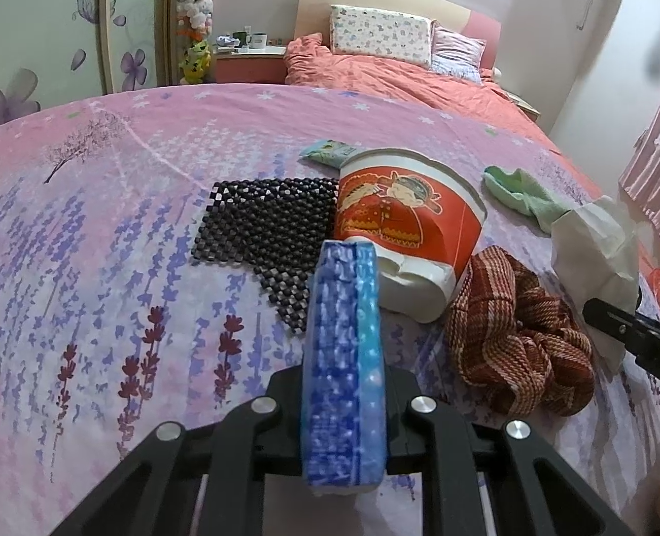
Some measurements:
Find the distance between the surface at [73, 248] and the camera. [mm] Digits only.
142

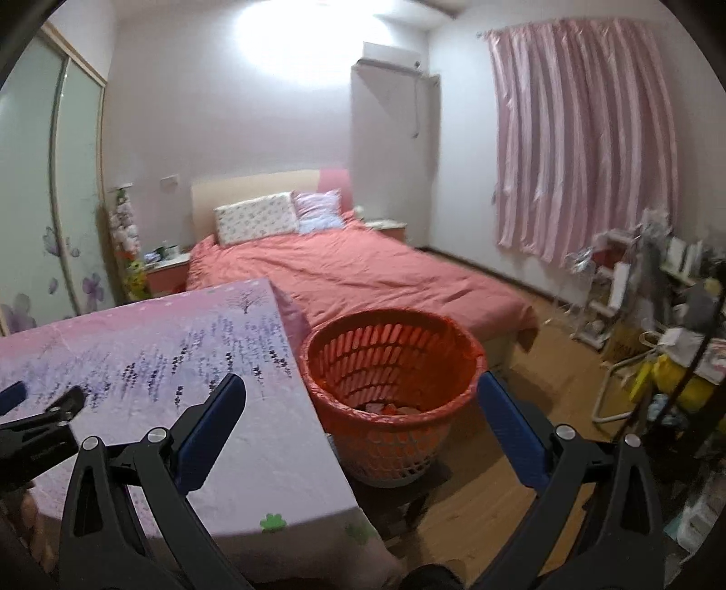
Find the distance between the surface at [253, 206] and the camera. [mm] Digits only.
2084

